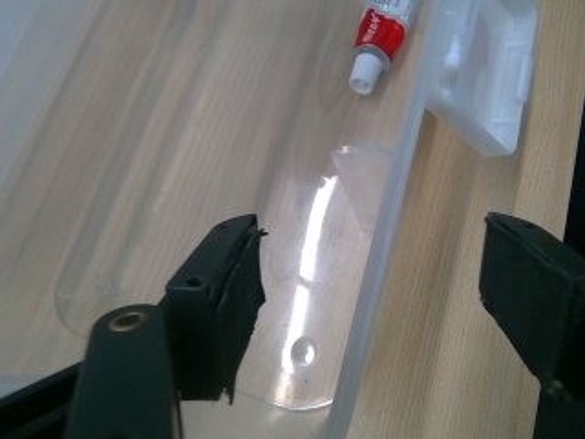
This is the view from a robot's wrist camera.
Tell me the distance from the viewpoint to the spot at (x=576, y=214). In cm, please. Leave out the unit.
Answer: 25.7
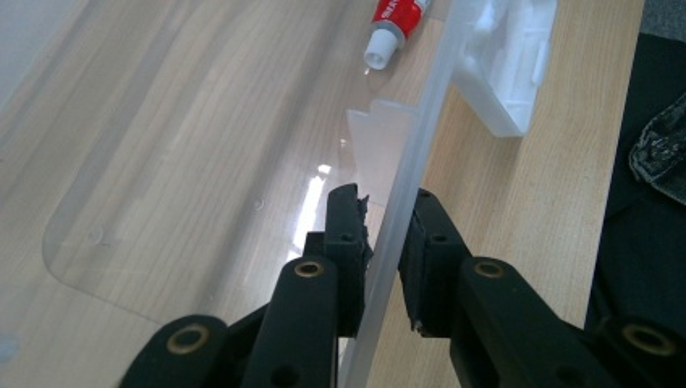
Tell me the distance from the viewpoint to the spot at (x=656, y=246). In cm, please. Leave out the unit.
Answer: 22.7
